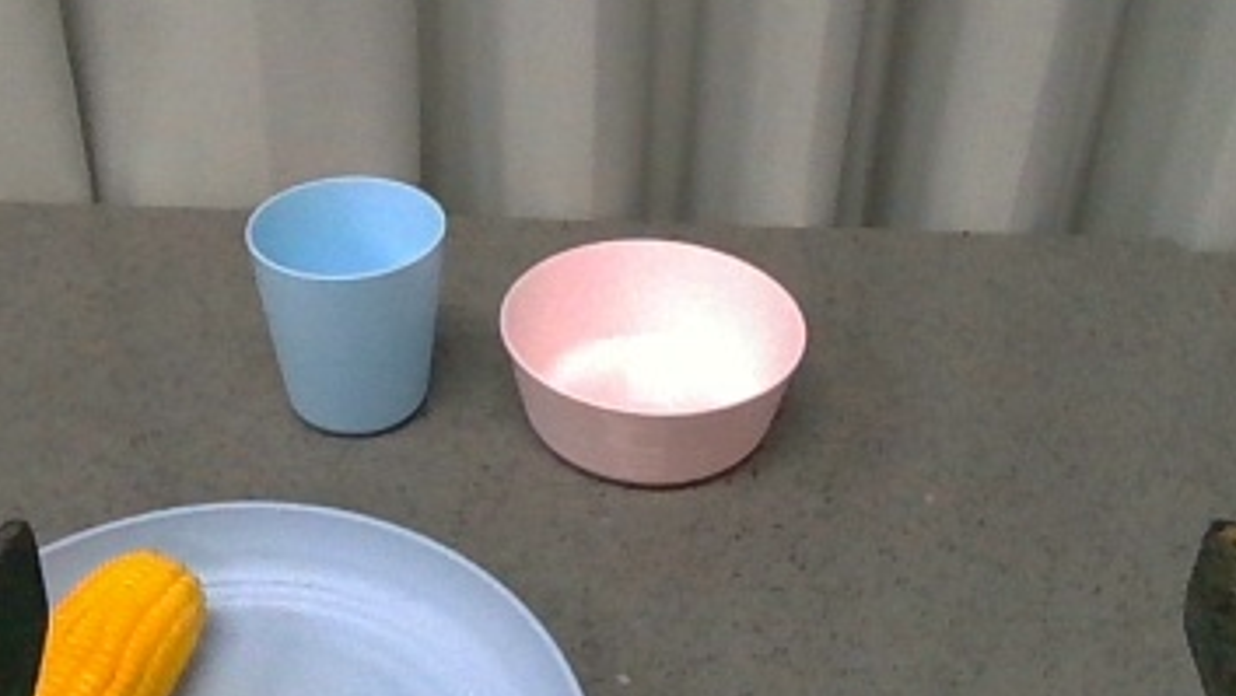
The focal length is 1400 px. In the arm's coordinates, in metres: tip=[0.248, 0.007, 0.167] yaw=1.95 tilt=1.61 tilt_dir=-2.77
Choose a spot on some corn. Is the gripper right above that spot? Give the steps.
Corn: pixel (127, 627)
Spot straight below the gripper: below the picture
Offset right in the picture ≈ -0.119 m
Offset up in the picture ≈ 0.236 m
Picture right, in the arm's axes = (cos(yaw), sin(yaw)) = (cos(1.95), sin(1.95)) = (-0.370, 0.929)
Picture up, in the arm's axes = (-sin(yaw), cos(yaw)) = (-0.929, -0.370)
Move = offset right * picture right + offset up * picture up = -0.119 * (-0.370, 0.929) + 0.236 * (-0.929, -0.370) = (-0.175, -0.198) m
Target = tip + move = (0.248, 0.007) + (-0.175, -0.198) = (0.073, -0.191) m
Length of the move = sqrt((-0.175)^2 + (-0.198)^2) = 0.264 m
Lined up (within 0.02 m)? 0.264 >= 0.02, so no
